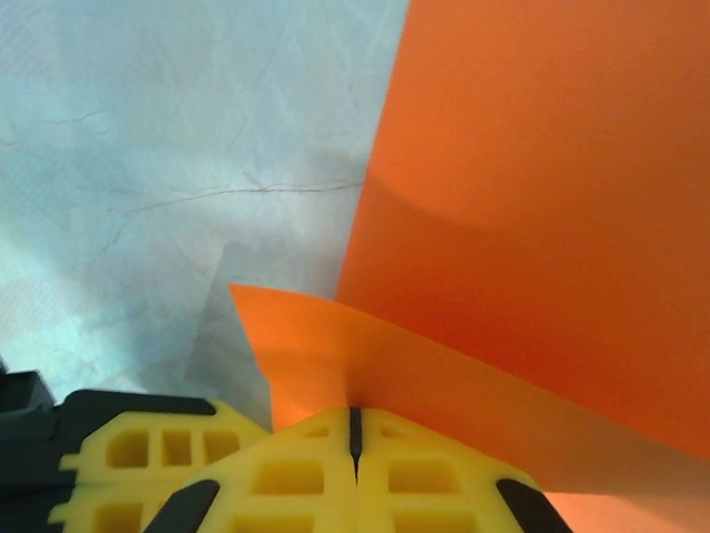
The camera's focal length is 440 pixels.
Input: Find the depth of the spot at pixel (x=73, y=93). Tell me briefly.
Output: The depth of the spot at pixel (x=73, y=93) is 14.6 cm.
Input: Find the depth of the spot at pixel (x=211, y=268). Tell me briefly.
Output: The depth of the spot at pixel (x=211, y=268) is 13.2 cm.
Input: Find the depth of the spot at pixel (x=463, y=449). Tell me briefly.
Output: The depth of the spot at pixel (x=463, y=449) is 7.1 cm.
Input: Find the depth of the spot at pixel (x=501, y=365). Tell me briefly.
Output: The depth of the spot at pixel (x=501, y=365) is 8.4 cm.
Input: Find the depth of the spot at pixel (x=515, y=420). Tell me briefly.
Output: The depth of the spot at pixel (x=515, y=420) is 7.5 cm.
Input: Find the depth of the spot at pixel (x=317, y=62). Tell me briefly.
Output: The depth of the spot at pixel (x=317, y=62) is 9.3 cm.
